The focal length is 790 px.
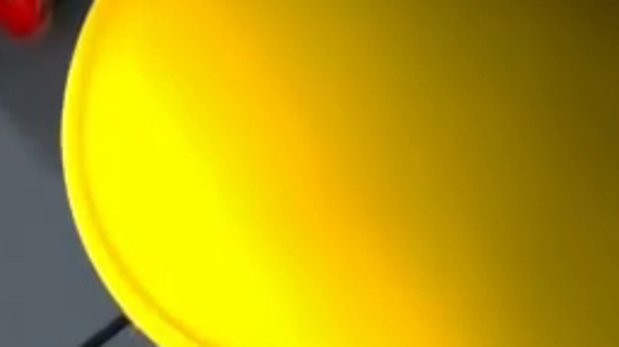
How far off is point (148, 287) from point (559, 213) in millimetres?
35

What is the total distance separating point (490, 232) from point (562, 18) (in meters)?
0.023

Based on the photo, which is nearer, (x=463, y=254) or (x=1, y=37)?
(x=463, y=254)

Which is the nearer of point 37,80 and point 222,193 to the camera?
point 222,193

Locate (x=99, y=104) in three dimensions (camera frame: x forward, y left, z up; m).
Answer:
(0.074, 0.019, 0.006)

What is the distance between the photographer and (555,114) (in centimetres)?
7.0

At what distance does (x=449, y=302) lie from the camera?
0.063m

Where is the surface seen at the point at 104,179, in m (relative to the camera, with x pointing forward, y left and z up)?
(0.070, 0.018, -0.001)

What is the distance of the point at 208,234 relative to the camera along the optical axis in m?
0.067

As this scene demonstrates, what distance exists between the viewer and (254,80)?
7.3 cm

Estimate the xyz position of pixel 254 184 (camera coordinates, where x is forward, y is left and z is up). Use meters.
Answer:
(0.068, 0.005, -0.001)

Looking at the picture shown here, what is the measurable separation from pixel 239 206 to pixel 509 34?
0.029 metres

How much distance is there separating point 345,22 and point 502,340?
3.2cm

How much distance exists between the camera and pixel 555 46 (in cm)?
7.3

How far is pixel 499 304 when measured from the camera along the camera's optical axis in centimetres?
6.2

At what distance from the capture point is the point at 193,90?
0.240ft

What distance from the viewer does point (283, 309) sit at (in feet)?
0.207

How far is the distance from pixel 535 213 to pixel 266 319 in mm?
24

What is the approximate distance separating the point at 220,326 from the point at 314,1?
0.032m

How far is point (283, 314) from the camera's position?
6.3cm

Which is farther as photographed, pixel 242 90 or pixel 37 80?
pixel 37 80
